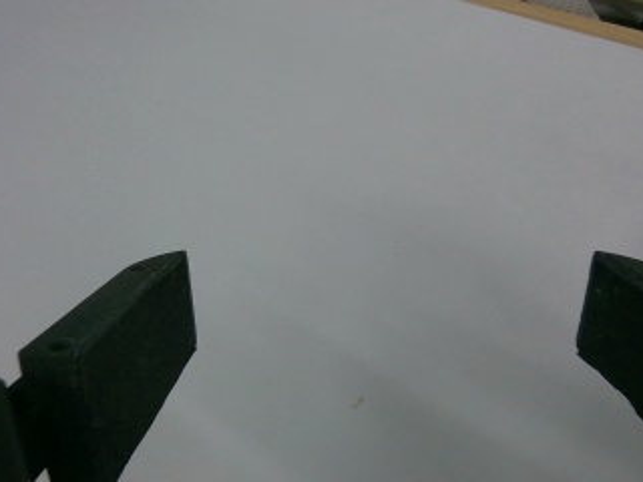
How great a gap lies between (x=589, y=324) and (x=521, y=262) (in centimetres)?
9.8

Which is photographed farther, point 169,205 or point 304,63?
point 304,63

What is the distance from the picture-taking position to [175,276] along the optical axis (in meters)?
0.09

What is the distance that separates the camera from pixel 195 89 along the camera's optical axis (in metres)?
0.27

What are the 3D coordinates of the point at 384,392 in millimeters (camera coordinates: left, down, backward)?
(-21, 51, -145)

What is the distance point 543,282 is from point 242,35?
0.27 metres

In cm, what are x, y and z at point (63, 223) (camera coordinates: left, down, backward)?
(11.3, -0.8, -19.9)

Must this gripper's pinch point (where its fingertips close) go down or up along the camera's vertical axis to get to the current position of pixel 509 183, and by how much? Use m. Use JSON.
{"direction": "up", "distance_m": 0.035}

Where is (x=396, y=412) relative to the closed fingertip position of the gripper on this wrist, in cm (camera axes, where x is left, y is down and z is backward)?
(-0.9, 5.0, -2.9)

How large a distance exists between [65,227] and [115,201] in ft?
0.08

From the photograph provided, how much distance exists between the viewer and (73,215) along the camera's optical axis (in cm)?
20.2

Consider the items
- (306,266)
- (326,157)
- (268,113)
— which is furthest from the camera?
(268,113)

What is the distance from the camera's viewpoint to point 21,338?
0.532 feet

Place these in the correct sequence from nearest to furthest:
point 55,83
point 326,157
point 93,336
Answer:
point 93,336
point 326,157
point 55,83

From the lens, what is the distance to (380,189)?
0.21 metres

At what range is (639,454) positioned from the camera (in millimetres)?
129

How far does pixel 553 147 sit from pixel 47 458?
0.25 m

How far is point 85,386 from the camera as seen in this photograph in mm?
62

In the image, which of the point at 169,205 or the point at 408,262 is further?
the point at 169,205

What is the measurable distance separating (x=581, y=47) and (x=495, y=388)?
281 mm

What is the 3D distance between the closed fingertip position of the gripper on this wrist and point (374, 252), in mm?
73

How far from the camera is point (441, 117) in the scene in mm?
249

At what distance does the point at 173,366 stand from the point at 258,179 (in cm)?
14.0

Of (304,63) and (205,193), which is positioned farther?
(304,63)

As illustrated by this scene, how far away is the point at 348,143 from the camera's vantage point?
0.23m

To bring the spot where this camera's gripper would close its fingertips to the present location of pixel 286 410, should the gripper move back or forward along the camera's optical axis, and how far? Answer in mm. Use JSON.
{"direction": "forward", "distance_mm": 30}

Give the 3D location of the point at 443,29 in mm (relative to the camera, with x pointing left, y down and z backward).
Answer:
(-92, -161, -324)
